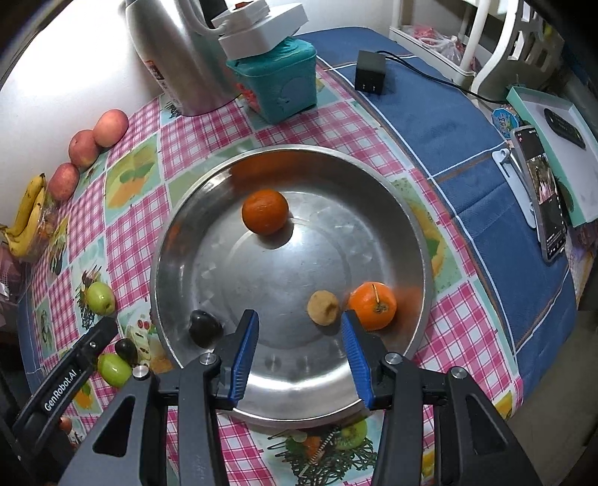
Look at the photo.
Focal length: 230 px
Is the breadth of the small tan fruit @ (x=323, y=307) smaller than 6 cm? yes
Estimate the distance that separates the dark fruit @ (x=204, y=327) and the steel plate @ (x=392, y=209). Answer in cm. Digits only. 18.5
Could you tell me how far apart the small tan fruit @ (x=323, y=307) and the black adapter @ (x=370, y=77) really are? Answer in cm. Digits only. 27.6
